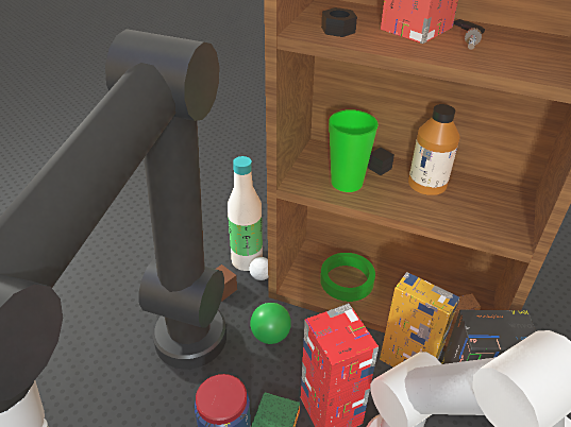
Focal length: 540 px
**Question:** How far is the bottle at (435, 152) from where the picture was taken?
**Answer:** 0.745 metres

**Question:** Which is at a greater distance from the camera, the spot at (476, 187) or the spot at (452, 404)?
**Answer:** the spot at (476, 187)

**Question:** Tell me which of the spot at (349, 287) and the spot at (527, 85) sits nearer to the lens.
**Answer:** the spot at (527, 85)

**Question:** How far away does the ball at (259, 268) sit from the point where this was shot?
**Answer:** 0.971 metres

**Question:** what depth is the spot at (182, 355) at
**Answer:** 0.834 metres

